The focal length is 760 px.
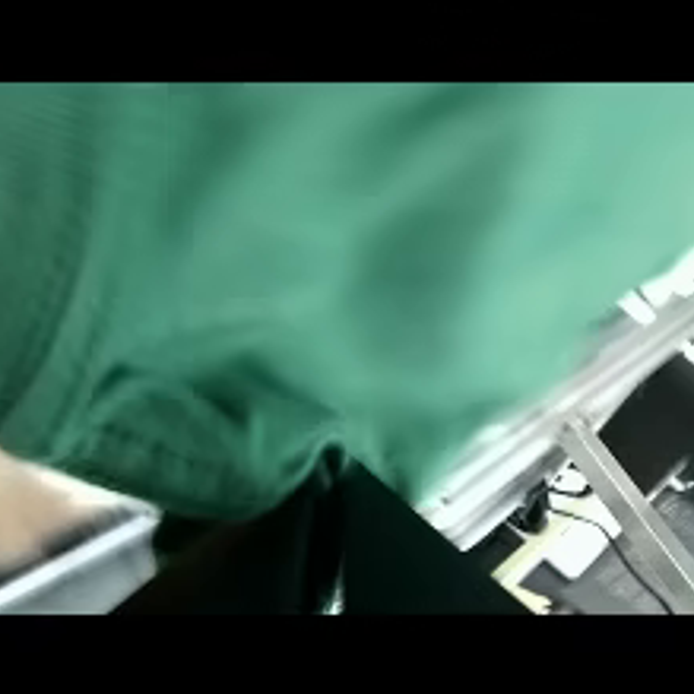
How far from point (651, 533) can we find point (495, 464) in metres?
0.108

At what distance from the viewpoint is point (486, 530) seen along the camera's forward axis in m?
0.646

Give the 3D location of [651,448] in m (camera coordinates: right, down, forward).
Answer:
(0.261, 0.087, 0.661)

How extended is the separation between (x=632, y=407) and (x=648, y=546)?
0.665ft

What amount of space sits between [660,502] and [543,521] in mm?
102

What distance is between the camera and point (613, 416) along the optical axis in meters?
0.678

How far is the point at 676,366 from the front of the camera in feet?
2.184

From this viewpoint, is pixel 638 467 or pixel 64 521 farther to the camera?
pixel 638 467

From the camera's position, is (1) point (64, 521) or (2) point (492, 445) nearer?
(1) point (64, 521)

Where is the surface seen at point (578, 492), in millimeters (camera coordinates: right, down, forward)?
(208, 132, 691)

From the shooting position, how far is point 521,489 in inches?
26.25

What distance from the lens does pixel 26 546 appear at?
210 mm

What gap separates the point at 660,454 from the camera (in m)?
0.656

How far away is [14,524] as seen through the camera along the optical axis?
7.75 inches

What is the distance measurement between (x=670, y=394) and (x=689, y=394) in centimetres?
1.5

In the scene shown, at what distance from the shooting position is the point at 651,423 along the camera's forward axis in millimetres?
658

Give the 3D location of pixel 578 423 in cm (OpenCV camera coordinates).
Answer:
(16.4, 5.4, 54.3)

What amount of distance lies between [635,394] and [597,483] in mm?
176

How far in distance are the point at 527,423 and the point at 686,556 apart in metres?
0.128

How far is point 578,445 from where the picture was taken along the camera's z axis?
1.741 feet
